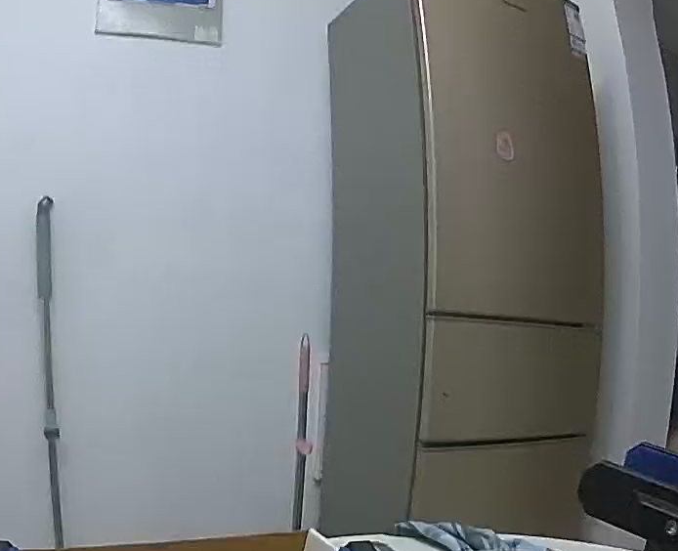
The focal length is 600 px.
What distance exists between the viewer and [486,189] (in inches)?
47.76

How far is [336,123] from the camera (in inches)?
62.98

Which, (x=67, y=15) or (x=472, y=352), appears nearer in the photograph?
(x=472, y=352)

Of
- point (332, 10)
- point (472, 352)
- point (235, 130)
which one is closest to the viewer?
point (472, 352)

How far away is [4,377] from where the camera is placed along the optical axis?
1230mm

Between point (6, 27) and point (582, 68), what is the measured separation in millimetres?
1433

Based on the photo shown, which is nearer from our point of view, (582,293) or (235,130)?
(582,293)

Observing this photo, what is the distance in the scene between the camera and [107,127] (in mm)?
1379

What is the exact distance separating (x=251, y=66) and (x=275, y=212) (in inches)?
15.96

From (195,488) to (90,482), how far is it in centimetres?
27.3

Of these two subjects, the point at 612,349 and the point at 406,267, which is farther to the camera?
the point at 612,349

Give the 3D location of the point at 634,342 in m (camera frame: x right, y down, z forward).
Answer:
(0.845, 0.141, 1.547)

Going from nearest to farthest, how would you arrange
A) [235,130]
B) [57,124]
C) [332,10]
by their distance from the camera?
[57,124] < [235,130] < [332,10]

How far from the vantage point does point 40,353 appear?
127.4cm

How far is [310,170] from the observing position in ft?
5.257

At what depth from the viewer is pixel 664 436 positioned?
5.318ft

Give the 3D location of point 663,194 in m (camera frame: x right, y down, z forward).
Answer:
(0.997, -0.284, 1.627)

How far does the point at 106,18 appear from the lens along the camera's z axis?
138.4 cm

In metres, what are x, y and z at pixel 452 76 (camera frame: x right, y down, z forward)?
(0.252, -0.415, 1.197)

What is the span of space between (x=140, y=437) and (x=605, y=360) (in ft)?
4.297

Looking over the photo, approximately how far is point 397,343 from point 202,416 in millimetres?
539

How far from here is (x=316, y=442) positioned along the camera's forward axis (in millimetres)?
1563

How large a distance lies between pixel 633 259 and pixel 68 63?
157.0 cm
